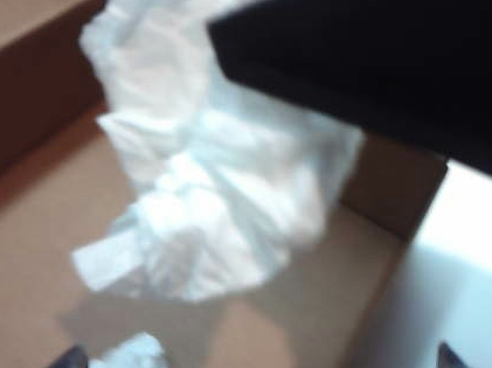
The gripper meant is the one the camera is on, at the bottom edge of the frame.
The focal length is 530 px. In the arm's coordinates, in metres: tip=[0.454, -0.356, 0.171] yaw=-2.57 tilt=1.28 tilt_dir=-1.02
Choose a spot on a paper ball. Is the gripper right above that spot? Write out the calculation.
Paper ball: pixel (210, 174)
Going straight down, the gripper lands: below the image
Error right in the image ≈ -0.015 m
Error up in the image ≈ 0.043 m
Image right, in the arm's axes = (cos(yaw), sin(yaw)) = (cos(-2.57), sin(-2.57)) = (-0.841, -0.541)
Image up, in the arm's axes = (-sin(yaw), cos(yaw)) = (0.541, -0.841)
Move = error right × image right + error up × image up = -0.015 × (-0.841, -0.541) + 0.043 × (0.541, -0.841) = (0.036, -0.028) m
Target = tip + move = (0.454, -0.356) + (0.036, -0.028) = (0.490, -0.384) m
Length of the move = √(0.036² + (-0.028)²) = 0.046 m
Lined up (within 0.02 m)? 0.046 ≥ 0.02, so no
